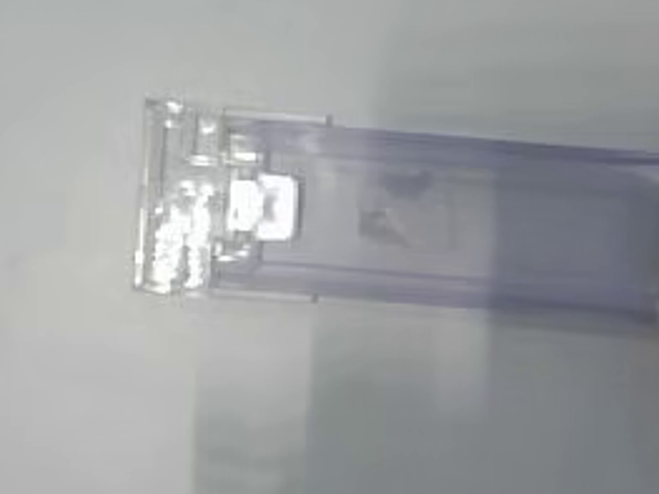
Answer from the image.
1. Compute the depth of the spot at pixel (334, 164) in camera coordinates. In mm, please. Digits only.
248
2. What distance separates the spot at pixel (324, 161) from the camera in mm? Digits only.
248
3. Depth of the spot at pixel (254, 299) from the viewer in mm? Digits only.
250
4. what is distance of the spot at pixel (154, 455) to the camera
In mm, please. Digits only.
251
